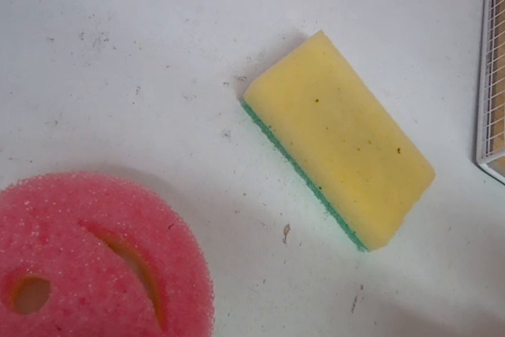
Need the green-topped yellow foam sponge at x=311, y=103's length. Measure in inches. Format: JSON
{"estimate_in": 4.5}
